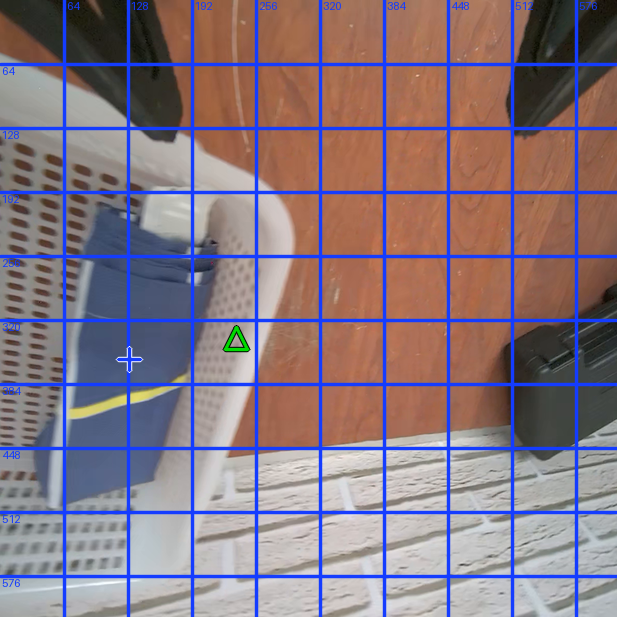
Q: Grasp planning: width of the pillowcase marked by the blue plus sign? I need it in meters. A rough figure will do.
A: 0.09 metres
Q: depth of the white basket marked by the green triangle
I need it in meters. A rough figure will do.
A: 0.24 metres
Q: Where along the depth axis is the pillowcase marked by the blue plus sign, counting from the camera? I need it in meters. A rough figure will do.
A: 0.26 metres
